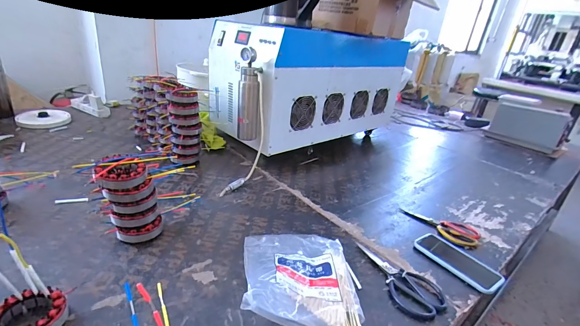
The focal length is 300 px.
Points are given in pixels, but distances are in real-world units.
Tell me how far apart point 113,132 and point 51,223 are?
549 millimetres

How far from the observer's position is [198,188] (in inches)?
32.10

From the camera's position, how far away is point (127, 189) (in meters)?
0.548

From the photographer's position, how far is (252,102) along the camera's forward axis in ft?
2.910

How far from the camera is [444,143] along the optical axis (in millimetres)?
1474

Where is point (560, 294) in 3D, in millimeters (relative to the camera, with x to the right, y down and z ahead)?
(1169, 568, 1297)

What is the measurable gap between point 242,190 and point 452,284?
0.540 metres

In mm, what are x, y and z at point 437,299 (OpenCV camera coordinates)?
(266, 247, 543)

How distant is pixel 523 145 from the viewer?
4.907ft

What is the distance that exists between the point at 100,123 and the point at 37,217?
0.624m

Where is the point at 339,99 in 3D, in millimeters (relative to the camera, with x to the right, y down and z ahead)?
(179, -231, 1097)

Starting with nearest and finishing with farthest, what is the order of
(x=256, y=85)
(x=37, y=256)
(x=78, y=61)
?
(x=37, y=256) < (x=256, y=85) < (x=78, y=61)

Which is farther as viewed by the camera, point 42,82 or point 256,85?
point 42,82

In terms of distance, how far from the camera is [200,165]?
95.7 cm

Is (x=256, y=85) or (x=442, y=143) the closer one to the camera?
(x=256, y=85)

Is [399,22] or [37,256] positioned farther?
[399,22]

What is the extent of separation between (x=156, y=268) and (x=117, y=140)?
0.656 meters

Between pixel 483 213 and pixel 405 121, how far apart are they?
0.949 m

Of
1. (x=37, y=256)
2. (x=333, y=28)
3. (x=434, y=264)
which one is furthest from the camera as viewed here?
(x=333, y=28)

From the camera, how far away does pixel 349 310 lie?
49.8 centimetres

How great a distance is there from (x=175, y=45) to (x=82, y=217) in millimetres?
987

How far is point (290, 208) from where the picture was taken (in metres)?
0.772

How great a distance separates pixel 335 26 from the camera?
100.6 centimetres
